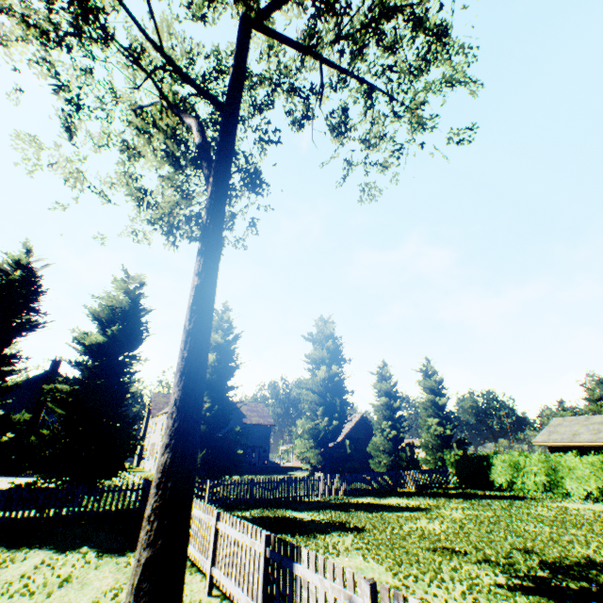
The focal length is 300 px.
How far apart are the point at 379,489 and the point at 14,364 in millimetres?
23702

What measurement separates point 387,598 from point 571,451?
29.8 m

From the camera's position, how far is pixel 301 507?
16.2 m

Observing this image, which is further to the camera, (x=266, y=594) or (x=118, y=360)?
(x=118, y=360)

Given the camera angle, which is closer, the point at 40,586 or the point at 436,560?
the point at 40,586

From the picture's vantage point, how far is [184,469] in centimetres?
519

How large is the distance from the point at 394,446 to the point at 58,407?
957 inches

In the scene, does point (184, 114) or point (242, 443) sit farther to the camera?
point (242, 443)

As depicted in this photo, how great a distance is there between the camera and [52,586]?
21.6ft

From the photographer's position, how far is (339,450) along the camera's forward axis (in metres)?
21.9

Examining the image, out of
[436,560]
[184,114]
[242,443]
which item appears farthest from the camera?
[242,443]

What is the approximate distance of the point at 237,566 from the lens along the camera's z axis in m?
5.74

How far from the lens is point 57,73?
8.40m

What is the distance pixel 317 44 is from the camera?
8906 millimetres

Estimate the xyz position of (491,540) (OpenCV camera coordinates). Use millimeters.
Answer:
(6390, 8039, 10148)

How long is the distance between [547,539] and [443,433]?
21261 mm

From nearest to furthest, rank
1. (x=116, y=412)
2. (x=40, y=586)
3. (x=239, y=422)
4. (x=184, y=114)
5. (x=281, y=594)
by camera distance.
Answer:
(x=281, y=594)
(x=40, y=586)
(x=184, y=114)
(x=116, y=412)
(x=239, y=422)

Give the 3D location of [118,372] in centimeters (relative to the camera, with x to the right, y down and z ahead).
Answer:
(-962, 373, 1583)

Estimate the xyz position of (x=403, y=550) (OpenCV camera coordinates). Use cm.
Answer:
(314, 765, 925)

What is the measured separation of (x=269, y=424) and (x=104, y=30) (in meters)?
55.5

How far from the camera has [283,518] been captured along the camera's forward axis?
13.4 metres

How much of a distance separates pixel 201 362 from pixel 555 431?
31759 mm

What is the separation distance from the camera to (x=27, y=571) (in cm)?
715
